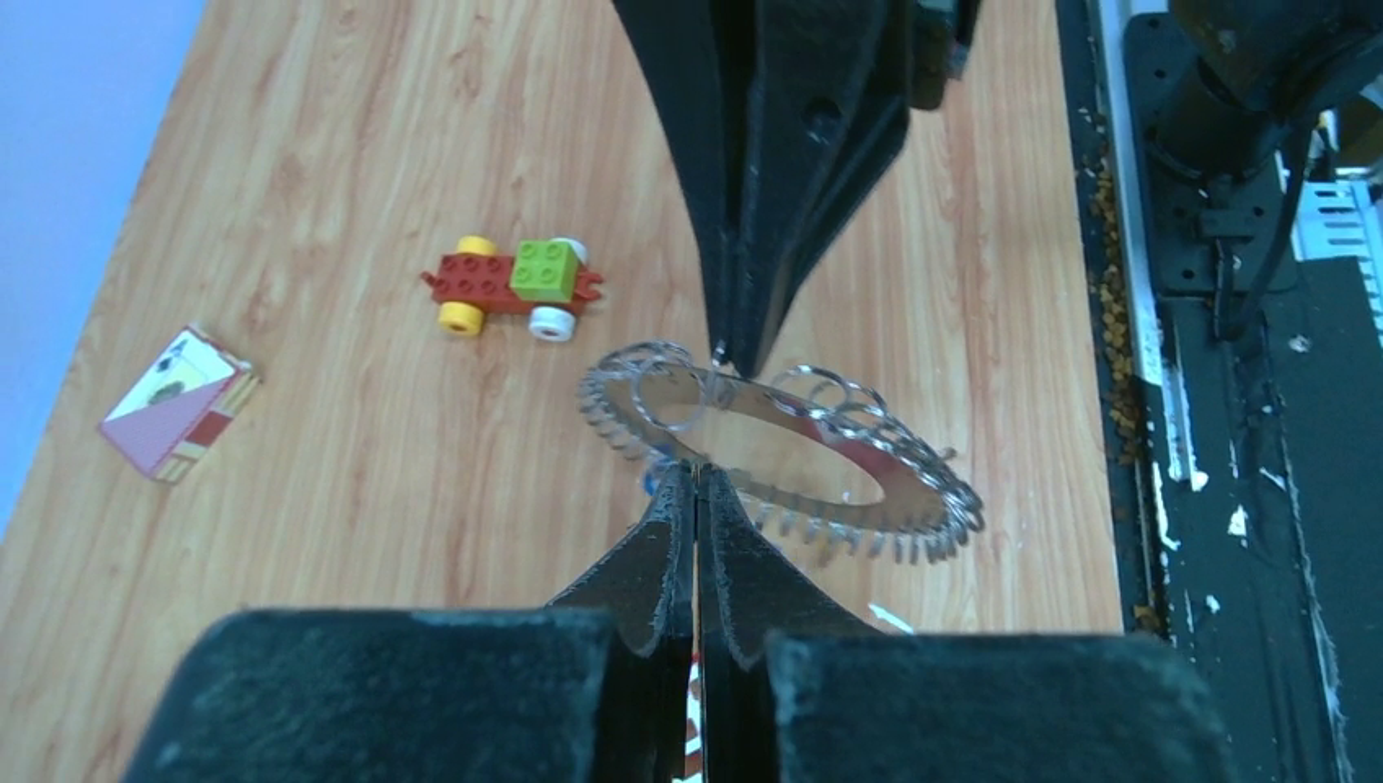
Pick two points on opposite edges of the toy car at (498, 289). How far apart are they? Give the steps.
Real size: about 10.4 cm
Opposite edges: (433, 289), (594, 289)
Size in pixels = 594 - 433 = 161 px
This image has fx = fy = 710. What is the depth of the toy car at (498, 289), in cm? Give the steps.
Depth = focal length * real size / size in pixels = 710 * 10.4 / 161 = 45.9 cm
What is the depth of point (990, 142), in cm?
45.1
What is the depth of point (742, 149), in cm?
14.9
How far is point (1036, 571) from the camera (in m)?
0.366
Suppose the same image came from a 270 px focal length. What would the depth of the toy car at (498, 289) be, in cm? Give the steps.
Depth = focal length * real size / size in pixels = 270 * 10.4 / 161 = 17.4 cm
